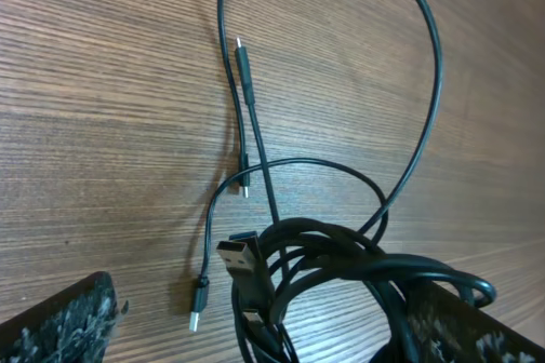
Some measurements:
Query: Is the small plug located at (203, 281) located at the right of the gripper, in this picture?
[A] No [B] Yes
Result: A
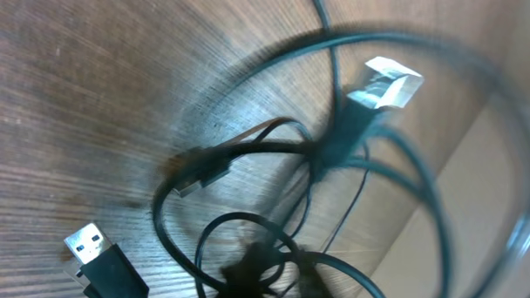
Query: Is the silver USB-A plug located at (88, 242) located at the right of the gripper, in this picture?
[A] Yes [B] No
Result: B
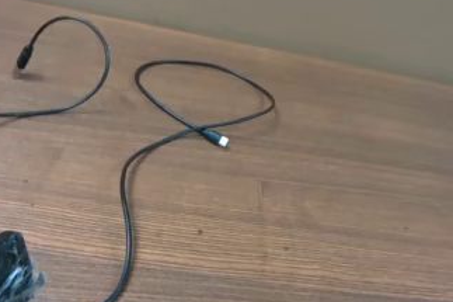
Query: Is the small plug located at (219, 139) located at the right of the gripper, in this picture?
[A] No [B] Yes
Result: A
